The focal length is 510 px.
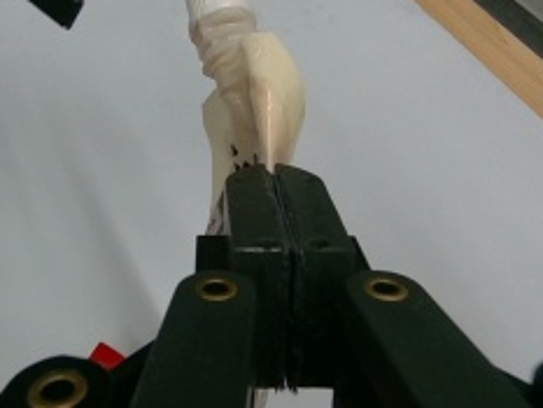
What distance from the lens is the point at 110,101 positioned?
35.8 centimetres

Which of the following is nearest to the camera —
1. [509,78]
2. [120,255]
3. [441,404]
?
[441,404]

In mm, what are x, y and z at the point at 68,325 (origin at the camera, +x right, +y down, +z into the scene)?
(-110, 66, 269)

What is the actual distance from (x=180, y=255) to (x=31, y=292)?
8.6cm

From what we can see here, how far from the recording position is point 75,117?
34.5cm

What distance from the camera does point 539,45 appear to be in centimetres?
142.8

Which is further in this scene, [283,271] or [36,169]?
[36,169]

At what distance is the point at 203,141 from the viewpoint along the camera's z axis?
351 millimetres

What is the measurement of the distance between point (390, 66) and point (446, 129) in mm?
73

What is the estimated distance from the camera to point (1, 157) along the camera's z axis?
31.8cm

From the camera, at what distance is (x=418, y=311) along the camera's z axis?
0.069 metres

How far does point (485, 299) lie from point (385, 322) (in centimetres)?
28.0

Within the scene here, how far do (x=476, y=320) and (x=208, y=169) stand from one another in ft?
0.615

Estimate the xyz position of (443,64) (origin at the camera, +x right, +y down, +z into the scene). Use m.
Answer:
(0.144, -0.118, 0.434)

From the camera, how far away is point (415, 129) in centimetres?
38.7

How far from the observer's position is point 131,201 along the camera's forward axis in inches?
12.44

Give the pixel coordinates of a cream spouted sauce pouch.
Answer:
(252, 106)

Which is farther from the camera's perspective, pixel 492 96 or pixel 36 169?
pixel 492 96
